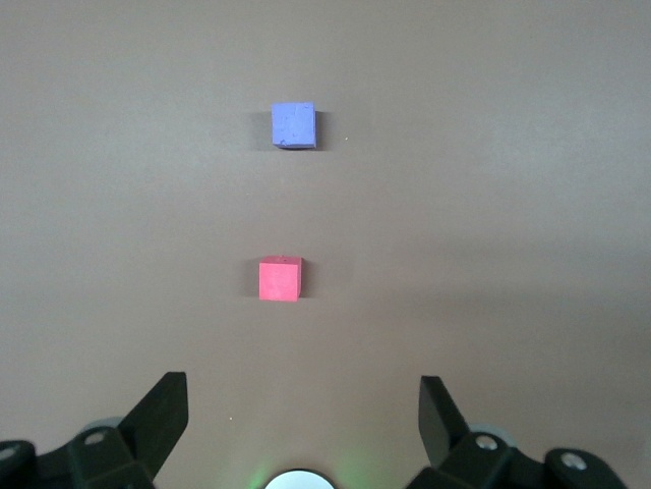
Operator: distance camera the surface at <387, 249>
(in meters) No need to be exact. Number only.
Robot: 0.66
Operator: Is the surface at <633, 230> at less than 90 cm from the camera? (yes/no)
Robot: Yes.
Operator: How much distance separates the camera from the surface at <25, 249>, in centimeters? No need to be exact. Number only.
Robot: 67
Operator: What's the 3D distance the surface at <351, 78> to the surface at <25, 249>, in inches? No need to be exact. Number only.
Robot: 24
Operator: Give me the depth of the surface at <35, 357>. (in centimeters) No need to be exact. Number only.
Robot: 70
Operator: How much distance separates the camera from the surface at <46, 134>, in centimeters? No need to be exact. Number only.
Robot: 64
